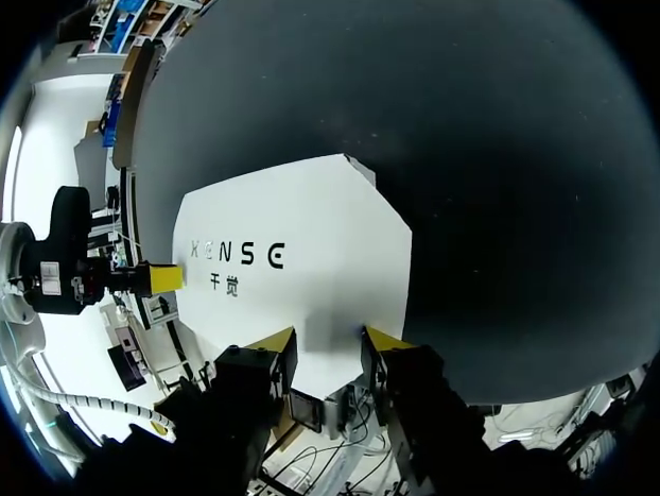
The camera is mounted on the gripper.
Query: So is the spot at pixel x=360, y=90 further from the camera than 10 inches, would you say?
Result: No
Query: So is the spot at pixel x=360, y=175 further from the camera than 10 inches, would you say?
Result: No
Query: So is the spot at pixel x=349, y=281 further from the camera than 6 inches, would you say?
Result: No
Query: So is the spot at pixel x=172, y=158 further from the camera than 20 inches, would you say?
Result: No
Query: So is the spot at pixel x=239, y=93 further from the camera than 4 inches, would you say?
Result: Yes
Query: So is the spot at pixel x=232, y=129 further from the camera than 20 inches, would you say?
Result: No
